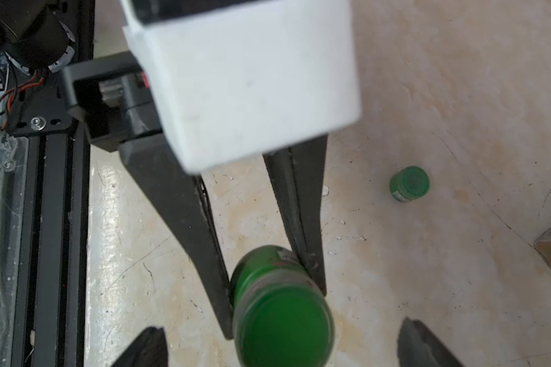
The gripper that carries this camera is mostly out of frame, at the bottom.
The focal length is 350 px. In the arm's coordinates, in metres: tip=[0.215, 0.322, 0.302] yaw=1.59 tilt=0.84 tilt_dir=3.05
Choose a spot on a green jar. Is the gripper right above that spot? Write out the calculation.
Green jar: at (284, 321)
Spot straight below the gripper: (274, 335)
Offset right in the picture ~ 0.003 m
Offset up in the picture ~ 0.003 m
Picture right, in the arm's axes = (cos(yaw), sin(yaw)) = (cos(1.59), sin(1.59)) = (-0.019, 1.000)
Picture up, in the arm's axes = (-sin(yaw), cos(yaw)) = (-1.000, -0.019)
Move = offset right * picture right + offset up * picture up = 0.003 * (-0.019, 1.000) + 0.003 * (-1.000, -0.019) = (-0.003, 0.003) m
Target = tip + move = (0.215, 0.322) + (-0.003, 0.003) = (0.212, 0.325) m
Length of the move = sqrt((-0.003)**2 + 0.003**2) = 0.004 m
Lined up (within 0.02 m)? 0.004 < 0.02, so yes
